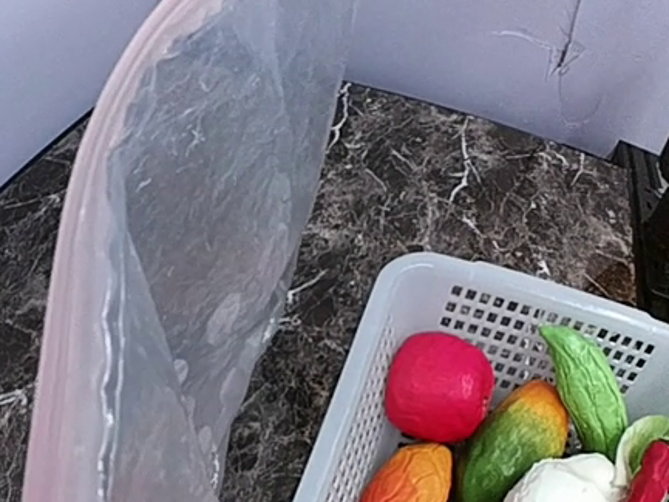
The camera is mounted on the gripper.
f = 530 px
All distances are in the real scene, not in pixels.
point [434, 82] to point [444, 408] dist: 58 cm
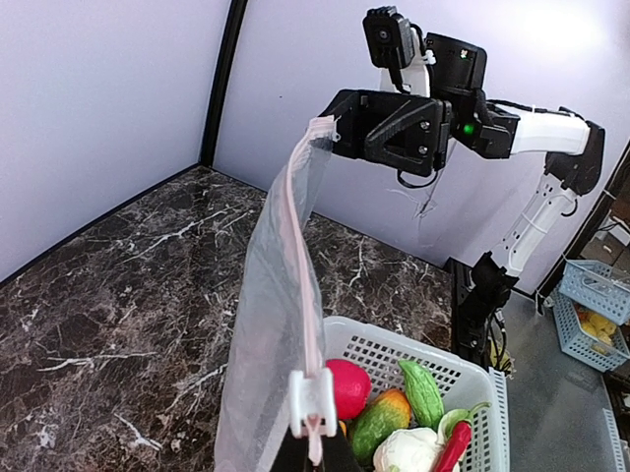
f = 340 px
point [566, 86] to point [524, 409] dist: 67 cm
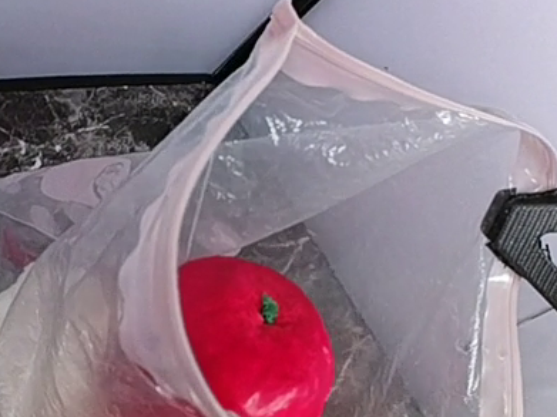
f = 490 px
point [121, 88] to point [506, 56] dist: 53 cm
